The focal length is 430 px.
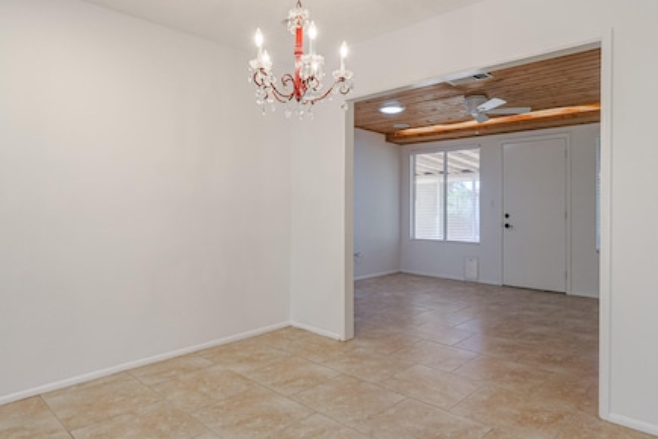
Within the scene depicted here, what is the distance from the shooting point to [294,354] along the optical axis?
3.70 meters

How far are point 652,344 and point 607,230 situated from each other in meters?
0.64

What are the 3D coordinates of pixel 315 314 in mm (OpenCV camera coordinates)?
(-135, 918, 4309)

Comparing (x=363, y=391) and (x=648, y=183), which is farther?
(x=363, y=391)

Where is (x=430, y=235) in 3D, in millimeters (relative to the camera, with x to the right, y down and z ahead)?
(1836, 268, 7856)

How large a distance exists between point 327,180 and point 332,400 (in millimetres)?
1989

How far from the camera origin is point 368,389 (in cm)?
302

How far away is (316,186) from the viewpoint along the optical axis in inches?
167

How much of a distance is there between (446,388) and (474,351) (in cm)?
87

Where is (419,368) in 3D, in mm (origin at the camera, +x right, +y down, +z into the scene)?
(700, 1140, 3412)

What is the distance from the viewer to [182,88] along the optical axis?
3.57 m

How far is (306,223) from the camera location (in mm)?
4353

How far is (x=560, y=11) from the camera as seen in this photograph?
2623 mm

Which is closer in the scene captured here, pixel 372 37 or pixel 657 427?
pixel 657 427

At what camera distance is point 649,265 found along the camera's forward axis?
2.39 metres

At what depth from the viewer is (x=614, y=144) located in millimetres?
2465

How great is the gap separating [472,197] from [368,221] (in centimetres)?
182

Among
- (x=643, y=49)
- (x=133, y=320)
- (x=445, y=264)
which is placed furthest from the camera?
(x=445, y=264)

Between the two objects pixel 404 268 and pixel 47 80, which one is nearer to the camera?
pixel 47 80

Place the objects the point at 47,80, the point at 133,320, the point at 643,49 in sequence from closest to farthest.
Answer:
the point at 643,49, the point at 47,80, the point at 133,320

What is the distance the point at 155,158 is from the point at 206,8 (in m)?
1.22

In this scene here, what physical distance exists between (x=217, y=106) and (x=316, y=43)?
106 cm

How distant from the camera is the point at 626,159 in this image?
2432mm
